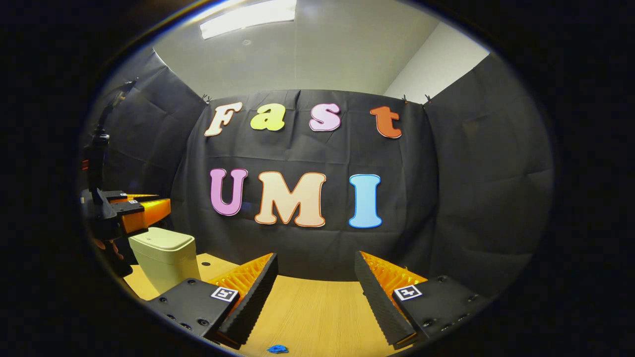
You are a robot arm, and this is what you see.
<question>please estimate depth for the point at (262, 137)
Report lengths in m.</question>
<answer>0.861 metres.</answer>
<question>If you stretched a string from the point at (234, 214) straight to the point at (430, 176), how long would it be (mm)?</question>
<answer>1033 millimetres.</answer>
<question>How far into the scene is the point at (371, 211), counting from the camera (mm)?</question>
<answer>679 millimetres.</answer>
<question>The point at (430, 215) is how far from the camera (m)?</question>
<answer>0.643 metres.</answer>
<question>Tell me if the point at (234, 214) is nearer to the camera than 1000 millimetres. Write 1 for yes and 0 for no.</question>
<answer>1</answer>
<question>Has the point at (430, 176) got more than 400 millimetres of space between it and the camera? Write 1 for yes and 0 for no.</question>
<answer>1</answer>
